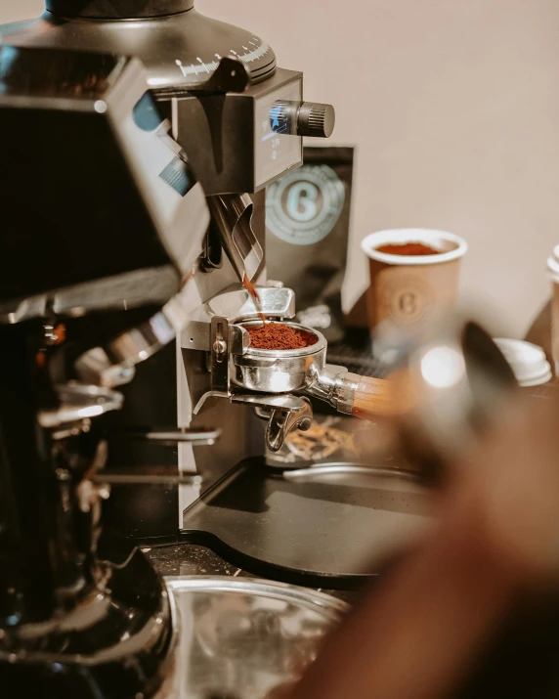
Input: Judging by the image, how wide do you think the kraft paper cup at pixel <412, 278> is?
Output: Around 0.085 m
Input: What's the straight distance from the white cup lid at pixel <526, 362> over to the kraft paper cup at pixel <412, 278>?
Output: Around 0.108 m
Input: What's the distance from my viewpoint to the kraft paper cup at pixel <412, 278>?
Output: Around 1.052 m
